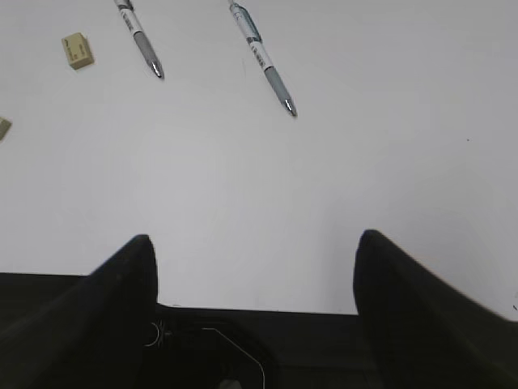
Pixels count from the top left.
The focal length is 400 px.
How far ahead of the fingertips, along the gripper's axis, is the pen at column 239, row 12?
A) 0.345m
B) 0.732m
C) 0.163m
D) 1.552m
A

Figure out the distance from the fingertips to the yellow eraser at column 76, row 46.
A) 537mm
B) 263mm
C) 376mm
C

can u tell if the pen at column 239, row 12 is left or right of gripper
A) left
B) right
A

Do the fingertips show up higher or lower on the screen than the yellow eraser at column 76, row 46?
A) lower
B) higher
A

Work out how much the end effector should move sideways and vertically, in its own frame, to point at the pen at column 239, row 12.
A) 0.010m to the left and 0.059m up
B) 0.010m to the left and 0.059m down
A

